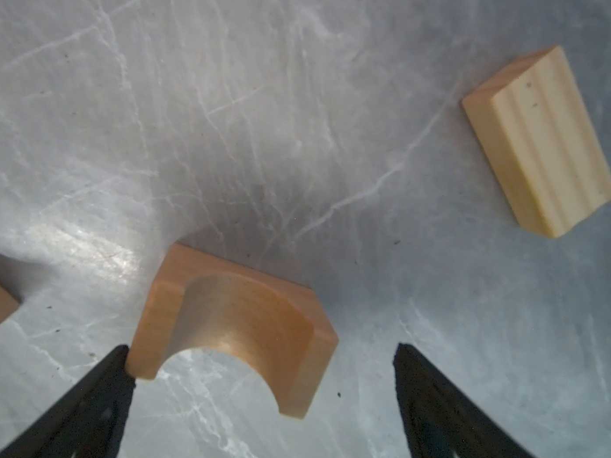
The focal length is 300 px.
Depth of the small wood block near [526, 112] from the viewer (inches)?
approximately 4.0 inches
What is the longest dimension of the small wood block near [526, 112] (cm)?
approximately 6.1 centimeters
